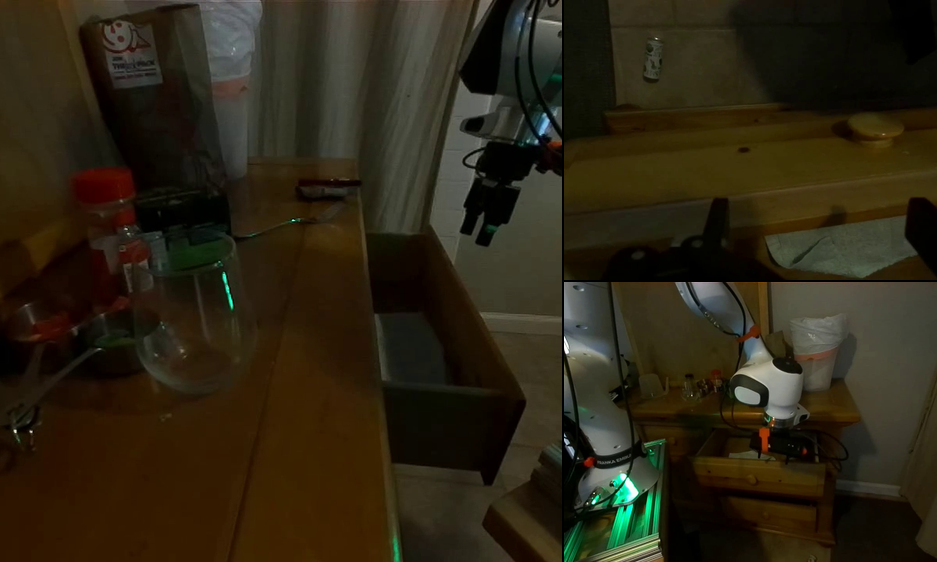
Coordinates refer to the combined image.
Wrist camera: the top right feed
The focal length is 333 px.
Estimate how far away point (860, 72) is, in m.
0.96
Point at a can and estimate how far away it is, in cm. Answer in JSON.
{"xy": [652, 59], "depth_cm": 84.1}
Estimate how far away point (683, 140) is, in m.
0.29
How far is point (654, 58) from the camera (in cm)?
84.2
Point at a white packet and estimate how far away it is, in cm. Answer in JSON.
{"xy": [849, 248], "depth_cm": 43.3}
